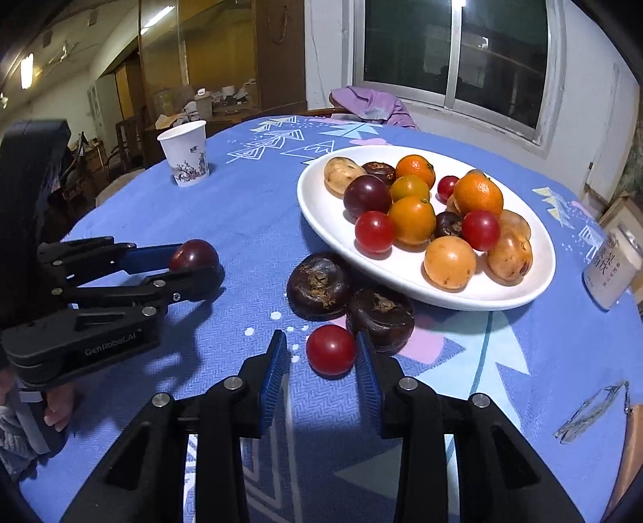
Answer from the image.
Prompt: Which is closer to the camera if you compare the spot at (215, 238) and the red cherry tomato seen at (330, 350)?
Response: red cherry tomato seen at (330, 350)

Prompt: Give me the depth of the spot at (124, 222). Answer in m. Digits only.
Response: 0.242

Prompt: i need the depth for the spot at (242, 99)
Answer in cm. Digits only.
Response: 114.7

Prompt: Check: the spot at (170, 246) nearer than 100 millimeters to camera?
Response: no

